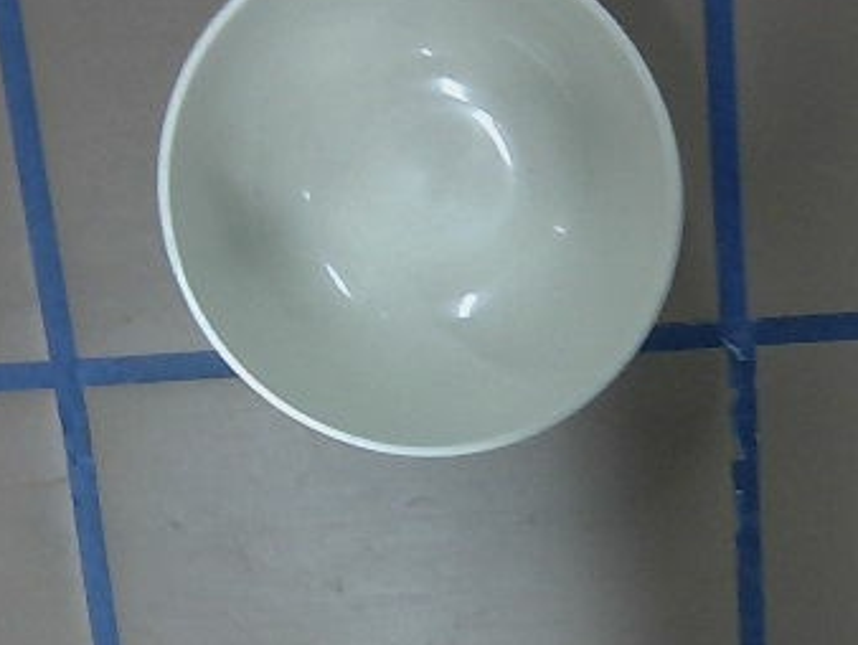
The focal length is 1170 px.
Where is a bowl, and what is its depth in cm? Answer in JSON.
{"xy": [420, 176], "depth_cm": 40.6}
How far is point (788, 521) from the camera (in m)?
0.43
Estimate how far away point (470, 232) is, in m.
0.41
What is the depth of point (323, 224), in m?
0.41
